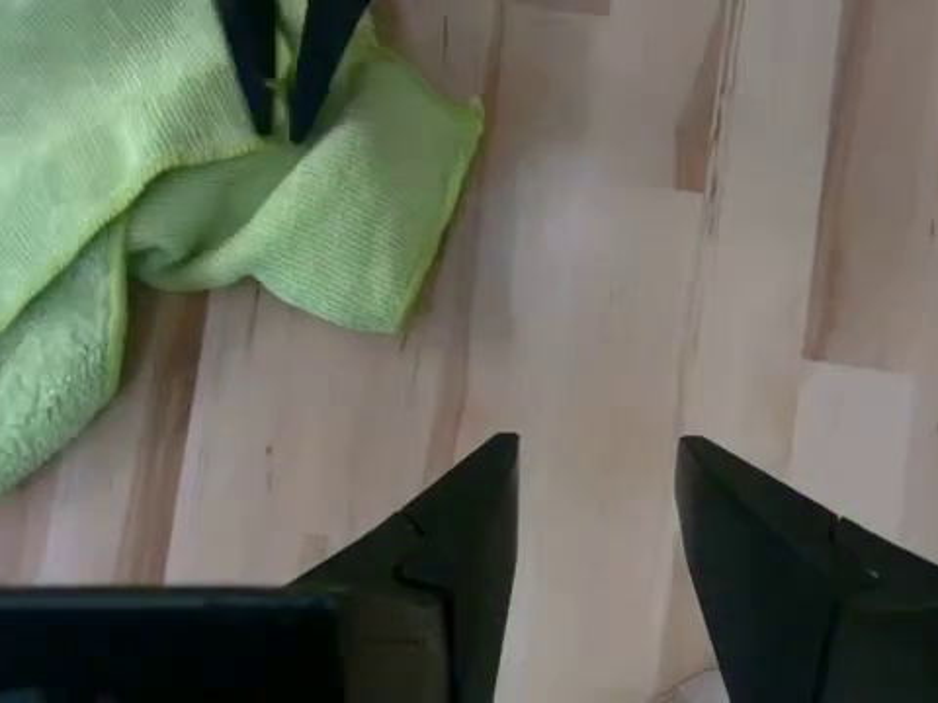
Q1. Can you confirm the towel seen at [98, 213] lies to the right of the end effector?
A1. No.

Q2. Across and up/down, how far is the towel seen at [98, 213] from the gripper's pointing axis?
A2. 169 millimetres left; 28 millimetres up.

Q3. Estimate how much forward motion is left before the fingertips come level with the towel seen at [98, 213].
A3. Approximately 126 millimetres.

